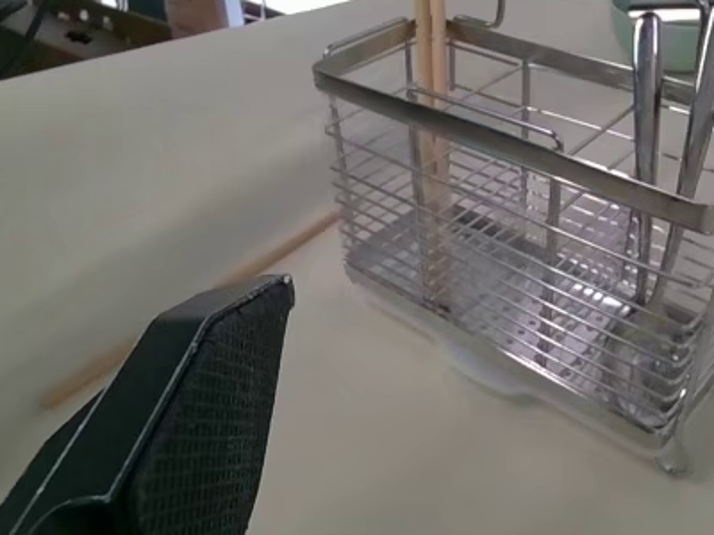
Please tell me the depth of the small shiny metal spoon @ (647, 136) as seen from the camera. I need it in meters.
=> 0.271 m
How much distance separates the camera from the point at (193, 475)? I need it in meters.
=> 0.070 m
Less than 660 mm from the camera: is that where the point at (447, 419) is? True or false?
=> true
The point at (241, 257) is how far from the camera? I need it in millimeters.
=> 448 mm
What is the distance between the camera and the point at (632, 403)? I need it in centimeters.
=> 29.9 cm
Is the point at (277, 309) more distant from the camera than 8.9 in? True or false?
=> false
